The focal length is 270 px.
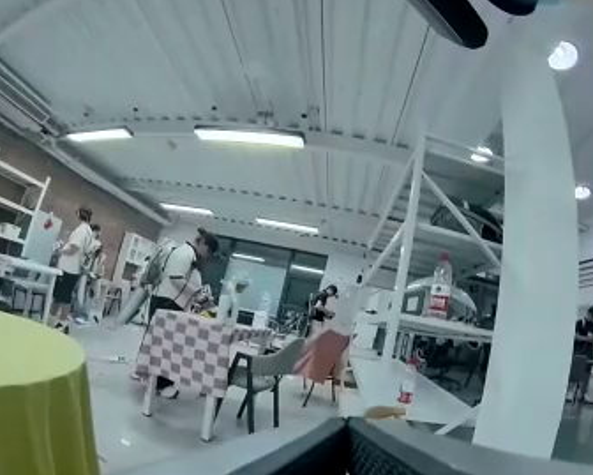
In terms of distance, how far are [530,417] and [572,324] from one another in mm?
403

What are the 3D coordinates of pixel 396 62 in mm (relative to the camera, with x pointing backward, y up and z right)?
(-1886, 1425, 736)

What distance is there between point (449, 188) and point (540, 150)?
0.620m

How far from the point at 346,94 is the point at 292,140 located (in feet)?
2.246

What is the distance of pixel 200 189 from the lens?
5.166 metres

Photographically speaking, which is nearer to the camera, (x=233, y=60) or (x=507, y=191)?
(x=507, y=191)

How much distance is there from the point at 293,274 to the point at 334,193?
1640mm

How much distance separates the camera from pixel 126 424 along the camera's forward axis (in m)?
1.328

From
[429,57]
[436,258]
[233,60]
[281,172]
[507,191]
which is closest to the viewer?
[507,191]

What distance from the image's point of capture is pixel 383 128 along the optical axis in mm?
2621

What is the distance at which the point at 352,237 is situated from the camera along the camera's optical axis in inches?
190.81

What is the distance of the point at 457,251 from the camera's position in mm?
1274

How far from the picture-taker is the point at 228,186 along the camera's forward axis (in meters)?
4.915

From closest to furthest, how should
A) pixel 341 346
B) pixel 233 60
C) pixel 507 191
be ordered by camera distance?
pixel 507 191 < pixel 233 60 < pixel 341 346

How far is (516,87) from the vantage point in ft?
3.555

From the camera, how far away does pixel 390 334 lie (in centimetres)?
96.9

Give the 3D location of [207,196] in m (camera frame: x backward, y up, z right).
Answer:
(-5.117, 0.794, -1.702)

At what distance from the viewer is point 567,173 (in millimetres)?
824

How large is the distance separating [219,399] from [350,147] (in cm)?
267.3

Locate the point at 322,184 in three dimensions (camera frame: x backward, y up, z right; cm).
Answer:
(-410.6, 82.2, 38.3)

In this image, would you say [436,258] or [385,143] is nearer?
[436,258]

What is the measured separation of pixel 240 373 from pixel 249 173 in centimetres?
334.1

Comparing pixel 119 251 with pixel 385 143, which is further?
pixel 119 251
